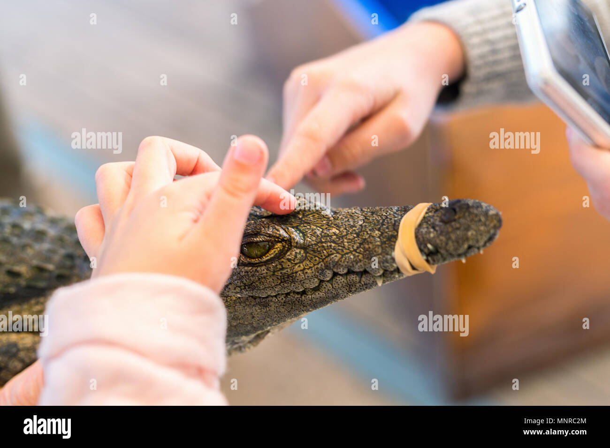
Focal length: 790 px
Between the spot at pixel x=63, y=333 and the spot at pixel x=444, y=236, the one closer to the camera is the spot at pixel x=63, y=333.
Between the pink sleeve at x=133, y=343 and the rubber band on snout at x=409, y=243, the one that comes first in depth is the pink sleeve.
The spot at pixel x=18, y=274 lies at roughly 58 cm from the camera.
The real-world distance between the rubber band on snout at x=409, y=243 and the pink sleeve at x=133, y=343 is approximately 15 cm.
